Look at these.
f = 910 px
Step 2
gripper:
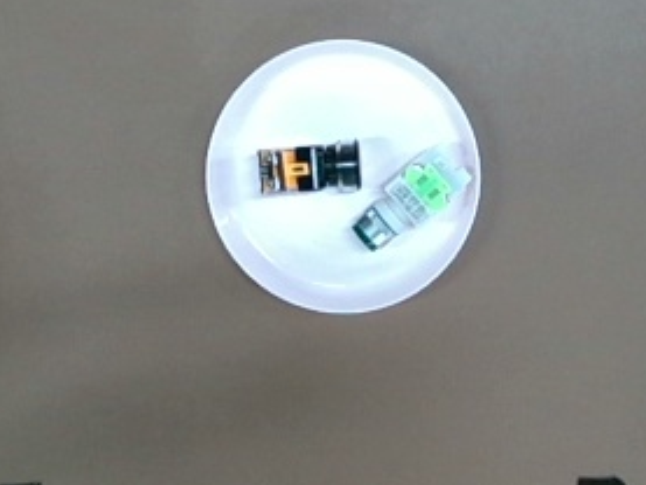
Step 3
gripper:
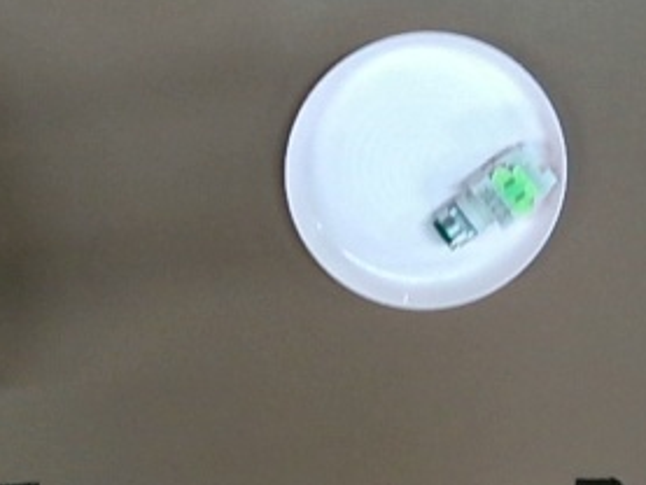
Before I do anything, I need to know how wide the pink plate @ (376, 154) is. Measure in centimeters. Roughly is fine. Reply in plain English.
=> 19 cm, roughly.
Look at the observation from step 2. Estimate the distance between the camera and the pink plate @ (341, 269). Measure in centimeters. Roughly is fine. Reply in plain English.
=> The camera is 62 cm from the pink plate @ (341, 269).
